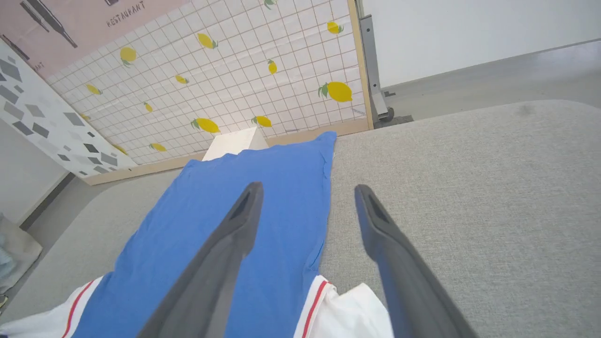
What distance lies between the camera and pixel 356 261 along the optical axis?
0.810 feet

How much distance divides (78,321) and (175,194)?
0.229m

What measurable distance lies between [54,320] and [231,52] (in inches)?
31.17

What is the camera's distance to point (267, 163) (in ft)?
1.408

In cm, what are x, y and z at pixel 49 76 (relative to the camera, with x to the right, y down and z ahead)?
(-106.2, -38.3, 91.2)

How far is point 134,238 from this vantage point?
0.391 metres

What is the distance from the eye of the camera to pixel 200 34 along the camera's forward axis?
0.757 metres

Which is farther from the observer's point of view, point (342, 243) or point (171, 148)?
point (171, 148)

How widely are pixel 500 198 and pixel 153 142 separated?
4.321 feet

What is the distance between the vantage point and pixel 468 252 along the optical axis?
22.0 centimetres

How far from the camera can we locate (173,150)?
1173mm

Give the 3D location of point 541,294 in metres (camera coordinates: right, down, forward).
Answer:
(0.202, 0.107, 0.184)

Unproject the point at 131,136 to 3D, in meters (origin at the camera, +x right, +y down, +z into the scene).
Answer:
(-0.846, -0.152, 1.129)

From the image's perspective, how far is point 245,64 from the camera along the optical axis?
81.8 cm

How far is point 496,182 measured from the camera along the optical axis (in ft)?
0.859

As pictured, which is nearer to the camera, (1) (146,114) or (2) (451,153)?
(2) (451,153)

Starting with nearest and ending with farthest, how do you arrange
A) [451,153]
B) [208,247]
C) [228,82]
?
[208,247]
[451,153]
[228,82]

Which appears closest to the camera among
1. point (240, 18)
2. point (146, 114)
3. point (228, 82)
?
point (240, 18)

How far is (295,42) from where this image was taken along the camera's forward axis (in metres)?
0.748

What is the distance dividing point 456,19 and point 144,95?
123.2cm

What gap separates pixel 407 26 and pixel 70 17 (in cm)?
118.0

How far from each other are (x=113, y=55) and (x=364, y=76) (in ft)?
3.023

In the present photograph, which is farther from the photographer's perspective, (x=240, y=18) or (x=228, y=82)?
(x=228, y=82)
